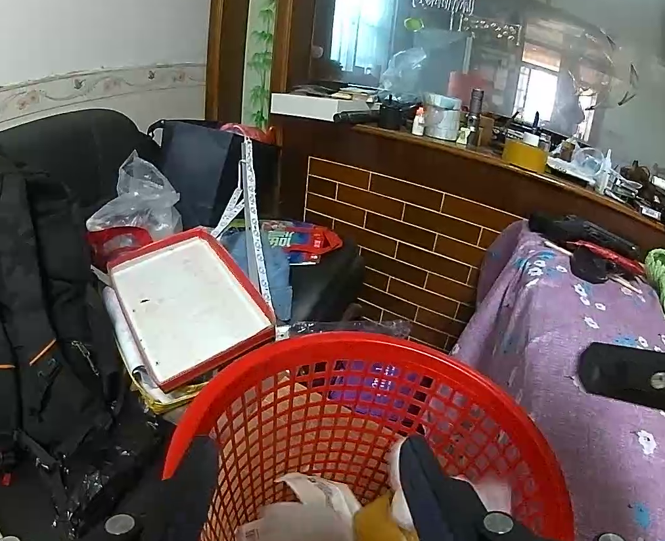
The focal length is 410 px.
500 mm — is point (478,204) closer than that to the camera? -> No.
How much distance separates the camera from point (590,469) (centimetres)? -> Looks like 21.1 cm.
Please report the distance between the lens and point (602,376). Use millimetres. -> Roughly 116 mm.
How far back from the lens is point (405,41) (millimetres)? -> Roughly 1019 mm from the viewpoint.
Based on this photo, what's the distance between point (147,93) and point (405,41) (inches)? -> Somewhere around 33.2 in.
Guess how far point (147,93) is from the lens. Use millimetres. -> I'd say 1190 mm.
